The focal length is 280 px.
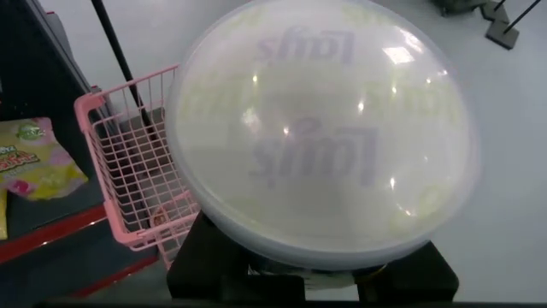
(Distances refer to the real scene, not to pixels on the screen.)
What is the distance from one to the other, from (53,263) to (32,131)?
0.612 m

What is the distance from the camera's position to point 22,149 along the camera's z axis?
519 mm

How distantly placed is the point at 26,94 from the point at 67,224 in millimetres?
310

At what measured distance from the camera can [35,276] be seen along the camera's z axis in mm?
884

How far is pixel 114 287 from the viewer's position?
0.989 meters

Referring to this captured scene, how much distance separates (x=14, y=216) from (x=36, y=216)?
40 millimetres

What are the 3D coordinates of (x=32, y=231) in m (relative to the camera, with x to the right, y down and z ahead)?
(-0.508, 0.161, 0.598)

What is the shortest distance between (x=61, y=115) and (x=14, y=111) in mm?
87

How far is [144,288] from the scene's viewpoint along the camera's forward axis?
1.003 metres

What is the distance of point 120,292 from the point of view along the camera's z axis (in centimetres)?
98.6

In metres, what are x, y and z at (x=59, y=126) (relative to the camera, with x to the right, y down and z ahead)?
(-0.528, -0.073, 0.699)

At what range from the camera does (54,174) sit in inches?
22.94

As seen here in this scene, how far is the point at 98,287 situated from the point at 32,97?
64.9cm

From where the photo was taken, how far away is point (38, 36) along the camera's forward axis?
0.549 metres

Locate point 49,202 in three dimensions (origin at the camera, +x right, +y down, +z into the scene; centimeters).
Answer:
(-49.3, 10.5, 62.6)

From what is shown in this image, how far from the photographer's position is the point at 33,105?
0.666 m

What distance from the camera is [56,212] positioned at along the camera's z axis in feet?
2.034

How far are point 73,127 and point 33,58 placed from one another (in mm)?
180
